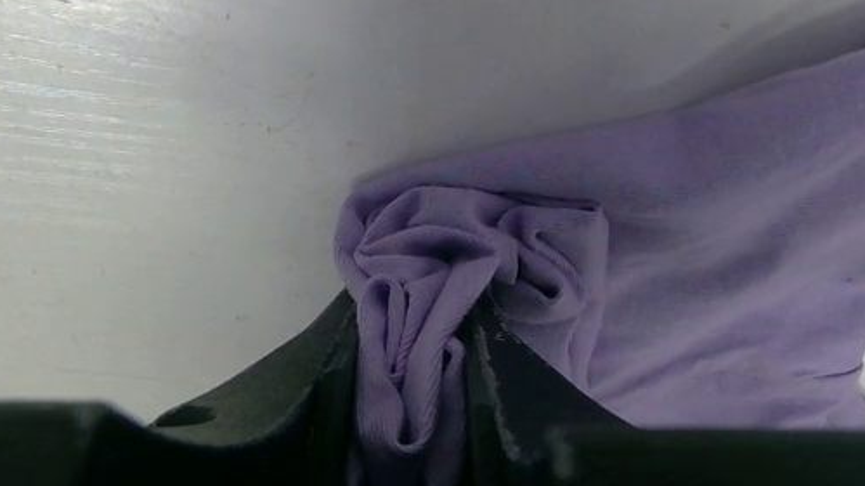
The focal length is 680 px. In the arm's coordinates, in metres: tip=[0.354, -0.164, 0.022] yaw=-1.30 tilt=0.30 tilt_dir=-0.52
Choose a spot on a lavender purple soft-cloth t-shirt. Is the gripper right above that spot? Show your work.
Lavender purple soft-cloth t-shirt: at (701, 261)
Where the gripper would land: (412, 252)
Offset right in the picture ≈ 0.067 m
Offset up in the picture ≈ -0.002 m
Picture right, in the arm's axes = (cos(yaw), sin(yaw)) = (cos(-1.30), sin(-1.30)) = (0.267, -0.964)
Picture up, in the arm's axes = (-sin(yaw), cos(yaw)) = (0.964, 0.267)
Move = offset right × picture right + offset up × picture up = 0.067 × (0.267, -0.964) + (-0.002) × (0.964, 0.267) = (0.016, -0.065) m
Goal = tip + move = (0.354, -0.164) + (0.016, -0.065) = (0.370, -0.229) m
Distance to move = √(0.016² + (-0.065)²) = 0.067 m
Lined up (within 0.02 m)? 0.067 ≥ 0.02, so no
